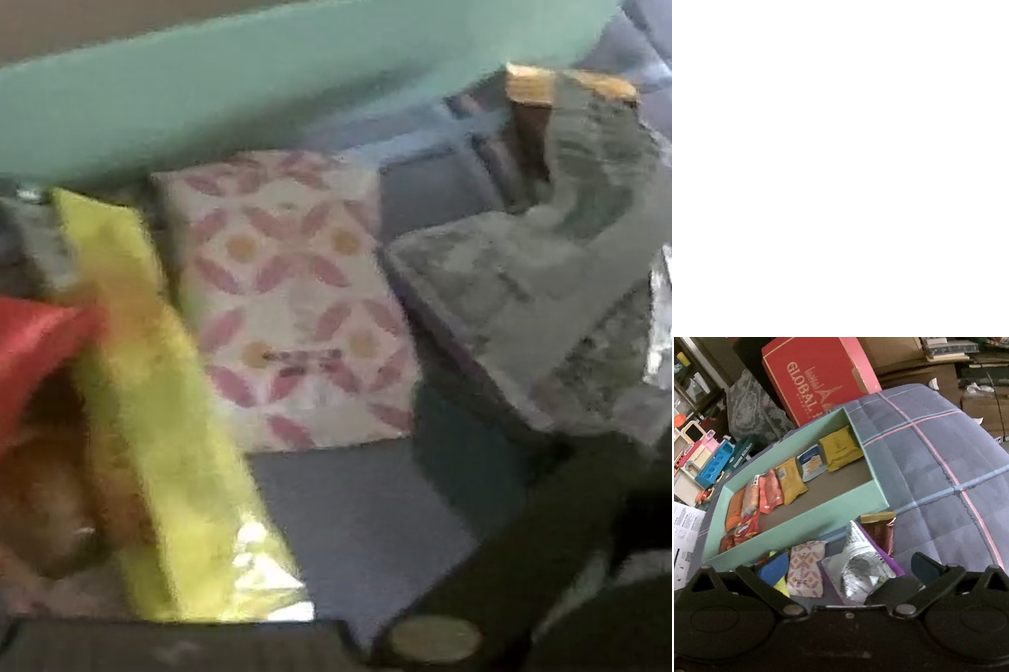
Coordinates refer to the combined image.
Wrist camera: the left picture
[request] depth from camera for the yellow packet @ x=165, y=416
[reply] 185 mm
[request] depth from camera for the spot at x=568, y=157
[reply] 234 mm
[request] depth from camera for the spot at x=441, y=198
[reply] 253 mm
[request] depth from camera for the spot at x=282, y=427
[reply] 211 mm
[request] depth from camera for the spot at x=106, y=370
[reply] 183 mm
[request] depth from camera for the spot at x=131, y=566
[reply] 177 mm
